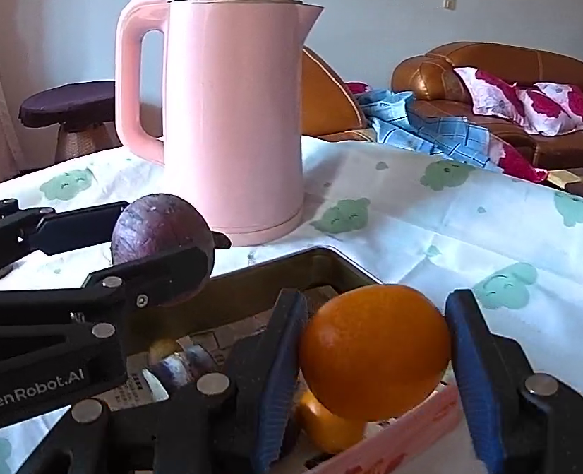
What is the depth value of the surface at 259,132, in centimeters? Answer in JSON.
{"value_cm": 36.4}

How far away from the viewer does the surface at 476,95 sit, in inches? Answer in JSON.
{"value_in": 86.6}

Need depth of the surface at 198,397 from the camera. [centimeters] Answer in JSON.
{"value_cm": 7.7}

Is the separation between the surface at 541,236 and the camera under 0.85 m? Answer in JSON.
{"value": true}

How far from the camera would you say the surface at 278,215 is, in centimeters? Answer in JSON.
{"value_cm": 40.7}

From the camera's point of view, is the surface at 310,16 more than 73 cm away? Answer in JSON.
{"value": false}

